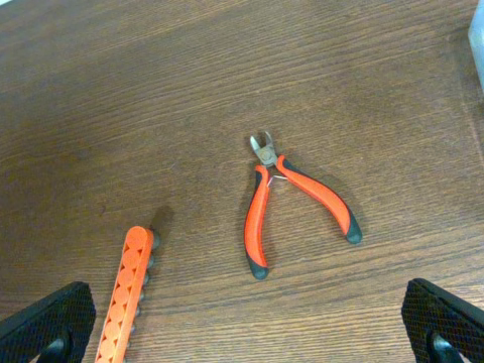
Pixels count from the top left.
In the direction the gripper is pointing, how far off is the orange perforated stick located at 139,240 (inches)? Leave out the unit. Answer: 5.3
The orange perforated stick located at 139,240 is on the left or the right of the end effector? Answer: left
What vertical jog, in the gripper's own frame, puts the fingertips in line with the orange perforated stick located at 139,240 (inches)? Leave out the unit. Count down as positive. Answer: 3.1
